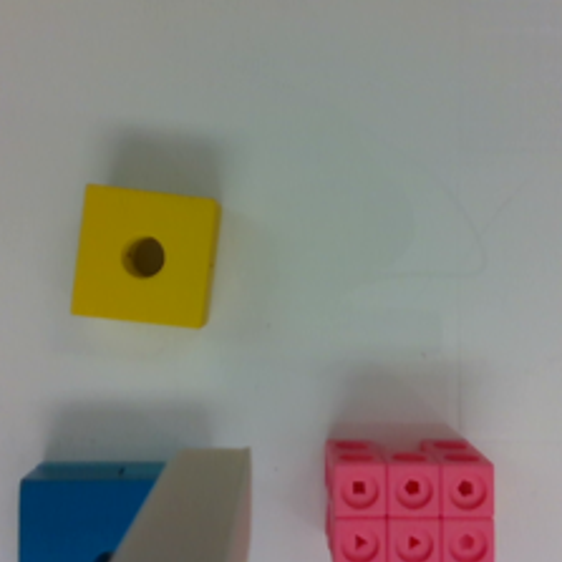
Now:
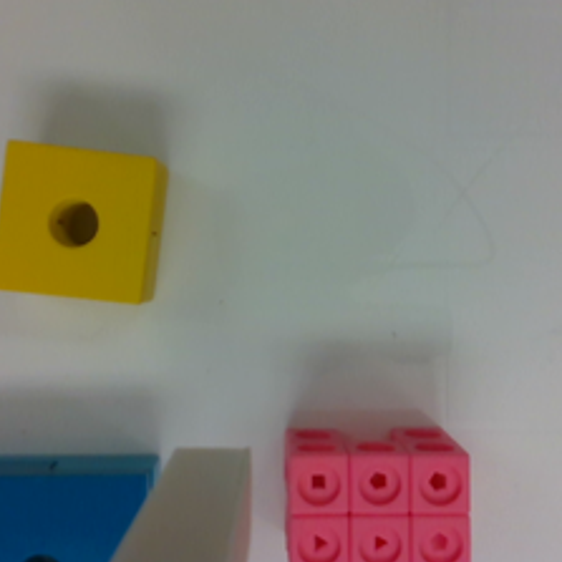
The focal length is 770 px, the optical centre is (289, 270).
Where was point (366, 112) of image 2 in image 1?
[399, 155]
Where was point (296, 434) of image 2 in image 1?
[336, 445]
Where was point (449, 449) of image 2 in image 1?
[475, 460]
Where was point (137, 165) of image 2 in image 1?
[198, 206]
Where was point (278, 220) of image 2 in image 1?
[319, 252]
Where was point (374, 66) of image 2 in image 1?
[406, 115]
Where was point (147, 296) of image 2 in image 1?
[205, 320]
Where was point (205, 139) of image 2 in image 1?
[254, 180]
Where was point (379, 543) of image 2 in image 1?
[413, 542]
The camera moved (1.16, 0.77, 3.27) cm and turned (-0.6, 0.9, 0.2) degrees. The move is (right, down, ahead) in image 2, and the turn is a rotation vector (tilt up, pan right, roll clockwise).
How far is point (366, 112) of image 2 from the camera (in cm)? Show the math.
In image 1: (399, 155)
Lens distortion: small
Corrected for the turn = (399, 155) rotated by (0.6, -0.9, -0.2) degrees = (386, 147)
Parallax in y = 147 - 112 = 35 px
Pixels from centre = 147 - 270 = -123 px
Depth = (focal length * move down - pixels from centre * move ahead) / parallax = (770 * 0.77 - (-123) * 3.27) / 35 = (592.9 - (-402.21)) / 35 = 995.11 / 35 = 28.4 cm
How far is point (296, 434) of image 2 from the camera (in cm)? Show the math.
In image 1: (336, 445)
Lens distortion: small
Corrected for the turn = (336, 445) rotated by (0.6, -0.9, -0.2) degrees = (324, 436)
Parallax in x = 324 - 296 = 28 px
Pixels from centre = 324 - 289 = 35 px
Depth = (focal length * move right - pixels from centre * move ahead) / parallax = (770 * 1.16 - 35 * 3.27) / 28 = (893.2 - 114.45) / 28 = 778.75 / 28 = 27.8 cm
